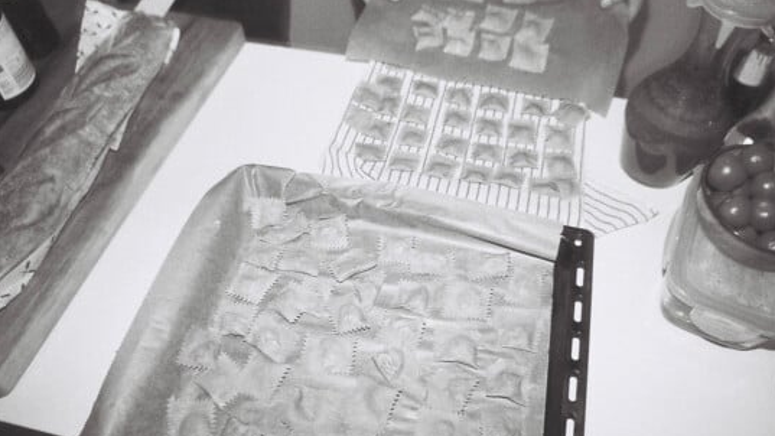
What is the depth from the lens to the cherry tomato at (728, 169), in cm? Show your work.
Opposite edges: (705, 174), (747, 174)
True span parallel to the image plane: about 4.6 cm
Apparent span = 747 - 705 = 42 px
Focal length: about 570 px
Depth = focal length * true span / apparent span = 570 * 4.6 / 42 = 62.4 cm
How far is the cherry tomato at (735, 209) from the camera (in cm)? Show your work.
Opposite edges: (715, 212), (750, 212)
True span parallel to the image plane: about 3.8 cm
Apparent span = 750 - 715 = 35 px
Depth = focal length * true span / apparent span = 570 * 3.8 / 35 = 61.9 cm
